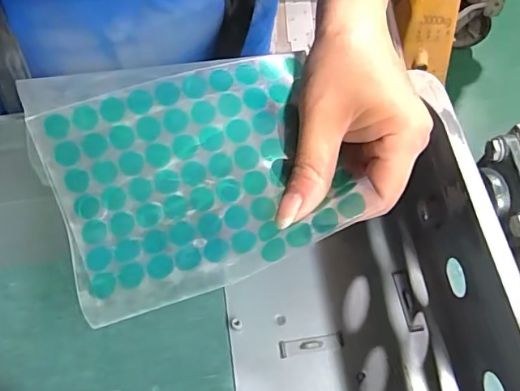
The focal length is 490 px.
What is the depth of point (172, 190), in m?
0.208
